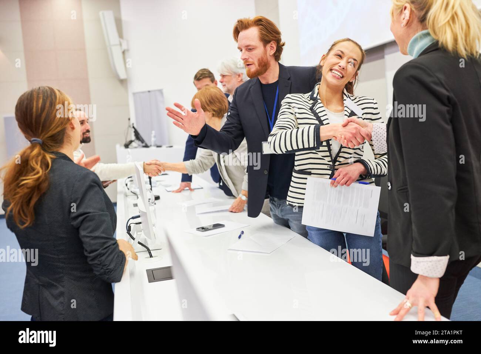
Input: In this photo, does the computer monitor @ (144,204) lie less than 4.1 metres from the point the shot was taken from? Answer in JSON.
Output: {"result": true}
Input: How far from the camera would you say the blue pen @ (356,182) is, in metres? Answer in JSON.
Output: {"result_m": 2.07}
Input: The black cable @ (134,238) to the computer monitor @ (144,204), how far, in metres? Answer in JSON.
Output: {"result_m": 0.29}
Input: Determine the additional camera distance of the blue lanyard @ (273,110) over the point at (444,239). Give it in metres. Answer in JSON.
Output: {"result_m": 0.94}
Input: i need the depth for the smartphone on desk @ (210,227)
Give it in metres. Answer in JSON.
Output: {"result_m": 2.53}
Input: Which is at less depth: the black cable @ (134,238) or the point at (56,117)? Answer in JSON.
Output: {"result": "point at (56,117)"}
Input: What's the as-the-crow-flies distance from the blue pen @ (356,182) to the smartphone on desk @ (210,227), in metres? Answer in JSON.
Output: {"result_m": 0.75}
